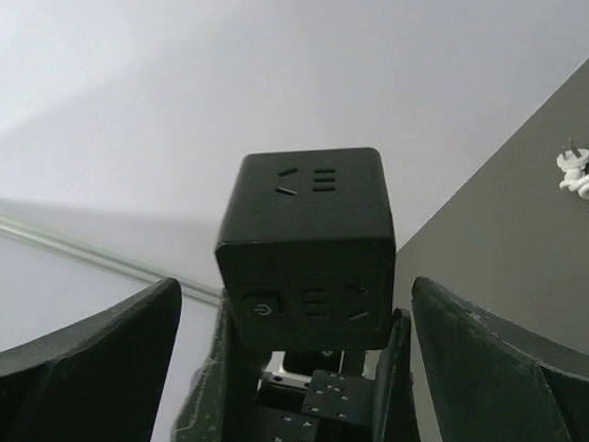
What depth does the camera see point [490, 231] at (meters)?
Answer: 0.559
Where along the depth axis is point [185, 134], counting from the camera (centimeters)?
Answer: 66.0
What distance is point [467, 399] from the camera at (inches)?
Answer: 3.9
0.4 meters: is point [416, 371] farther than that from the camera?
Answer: Yep
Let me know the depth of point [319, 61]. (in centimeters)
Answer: 55.3
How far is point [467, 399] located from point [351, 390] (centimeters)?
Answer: 14.6
